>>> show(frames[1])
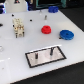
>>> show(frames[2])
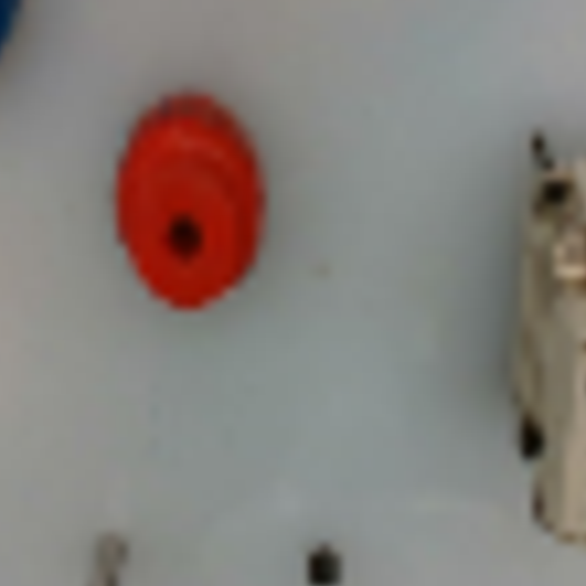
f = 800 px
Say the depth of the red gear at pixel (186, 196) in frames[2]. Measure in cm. Roughly 27.5 cm.
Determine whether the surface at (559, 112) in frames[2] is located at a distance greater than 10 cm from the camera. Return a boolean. True
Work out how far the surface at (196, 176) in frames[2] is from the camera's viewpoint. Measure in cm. Roughly 27.3 cm.
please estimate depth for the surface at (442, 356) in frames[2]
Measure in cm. Roughly 32.4 cm.
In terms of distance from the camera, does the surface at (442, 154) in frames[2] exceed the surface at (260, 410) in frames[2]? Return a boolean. False
